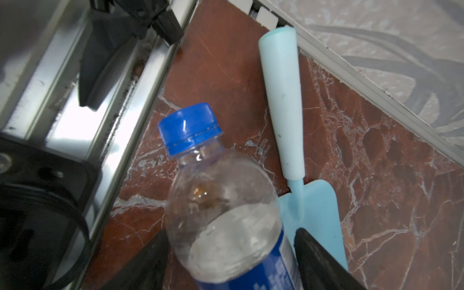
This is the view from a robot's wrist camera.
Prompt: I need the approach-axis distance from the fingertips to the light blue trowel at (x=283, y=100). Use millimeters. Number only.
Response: 52

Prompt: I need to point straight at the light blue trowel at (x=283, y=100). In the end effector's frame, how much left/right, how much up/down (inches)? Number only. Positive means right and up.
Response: [+1.5, +2.4]

